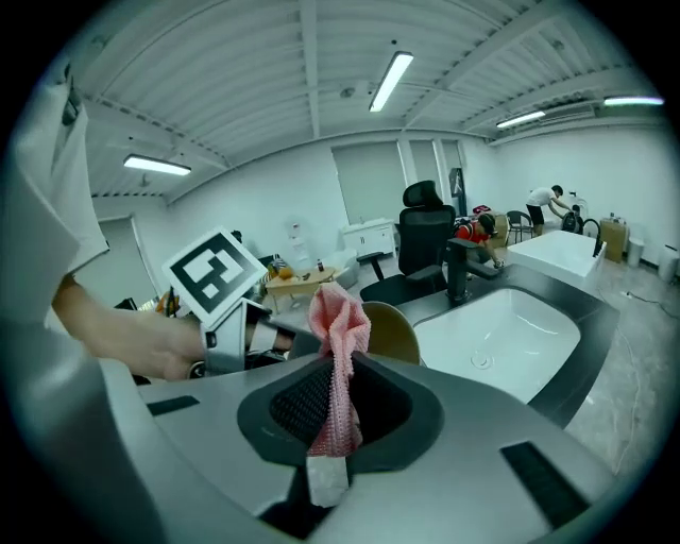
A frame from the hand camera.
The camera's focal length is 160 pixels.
Q1. Could you estimate how far the surface at (270, 162) is from the camera? Use centimeters.
A1. 268

Q2. Which is further into the scene, the surface at (489, 307) or the surface at (371, 259)?
A2. surface at (371, 259)

Q3. How far away from the viewer does the surface at (440, 154) sit? Use centimeters.
A3. 295

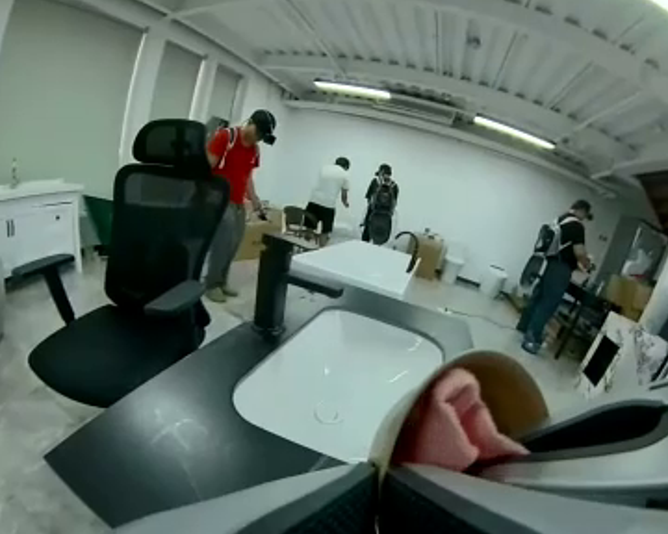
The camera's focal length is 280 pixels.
Q4. Could you estimate how far the surface at (605, 332) is from the camera? Use centimeters.
A4. 163

Q5. Which is further into the scene, the surface at (433, 262) or the surface at (483, 338)?
A5. surface at (433, 262)

Q6. How far away from the viewer does the surface at (557, 262) sit? Use centimeters.
A6. 234

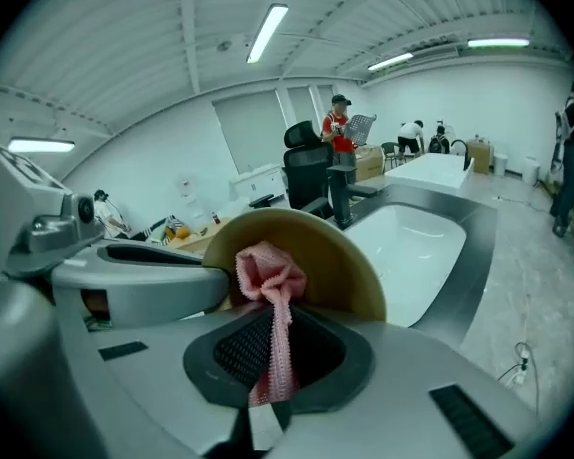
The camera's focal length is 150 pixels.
Q7. Could you estimate how far the surface at (154, 195) is from the camera? Use centimeters.
A7. 238

Q8. Which is further into the scene, the surface at (211, 219) or the surface at (341, 115)?
A8. surface at (211, 219)

Q9. How far away from the viewer does the surface at (160, 144) sit? Use centimeters.
A9. 213

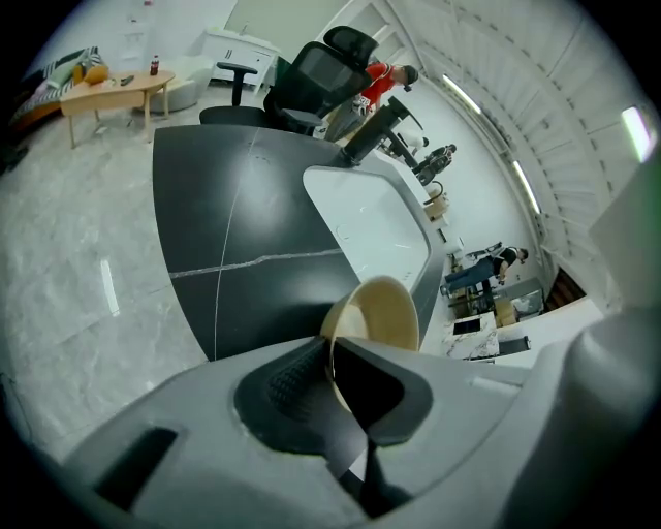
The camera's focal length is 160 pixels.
Q10. Could you estimate how far the surface at (219, 348) is from the camera? Use centimeters.
A10. 10

Q11. Which is further into the scene, the surface at (209, 168) or the surface at (230, 129)?
A11. surface at (230, 129)

Q12. How far away from the viewer does the surface at (349, 226) sit? Use centimeters.
A12. 26

